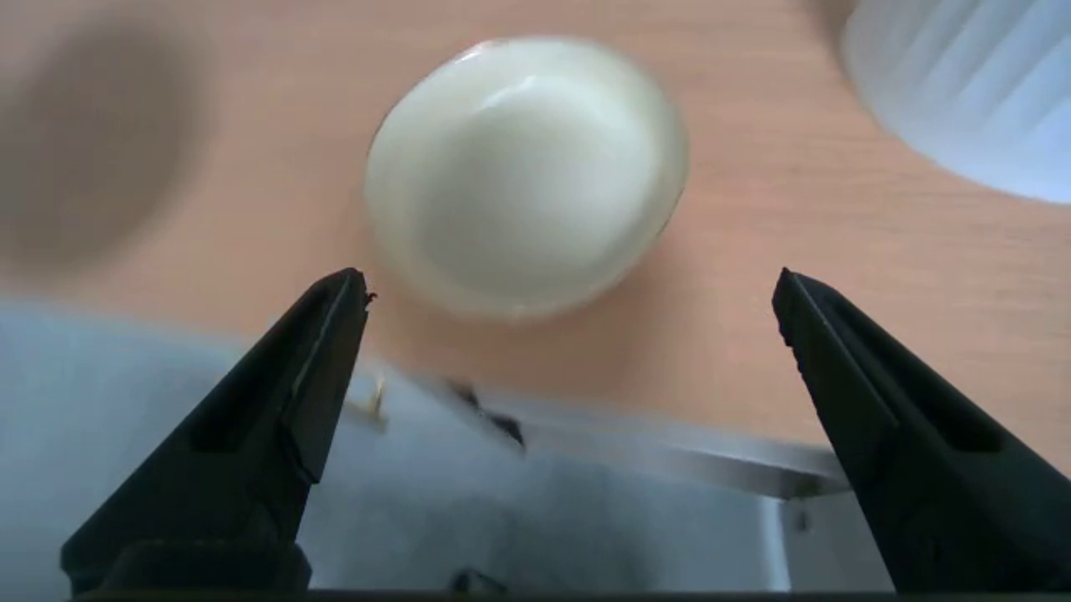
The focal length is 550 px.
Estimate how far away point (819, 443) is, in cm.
21.2
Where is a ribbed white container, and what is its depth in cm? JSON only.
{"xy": [969, 84], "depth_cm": 21.0}
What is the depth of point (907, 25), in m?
0.222
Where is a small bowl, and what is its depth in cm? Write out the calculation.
Pixel: (527, 168)
Opposite edges: (411, 288), (634, 66)
Size in the image = √((634 - 411)² + (288 - 66)²) = 315 px
True size ≈ 15.1 cm
Distance = focal length · true size / size in the image = 550 · 15.1 / 315 = 26.4 cm
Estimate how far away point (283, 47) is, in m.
0.348
